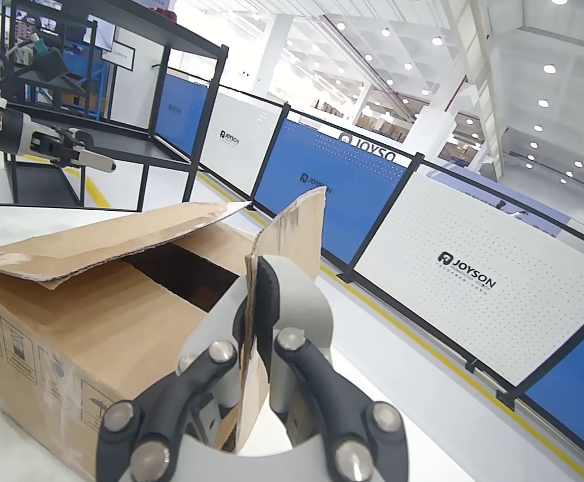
Point (497,241) lies at roughly 6.5 feet from the camera.
For point (249,109) versus point (434,360), closer to the camera is point (434,360).
The distance from point (497,241) to point (119,174) is 10.1 feet.
From where the picture was taken, point (432,225) is about 7.3 feet away.
Between point (303,116) and point (119,174), the one closer to the camera is point (119,174).
The real-world distance between point (249,109) and point (385,145) is approximately 5.4 feet.
Point (385,145) is at a depth of 8.1 feet.
The actual distance between point (303,116) and point (434,360) is close to 8.5 feet.
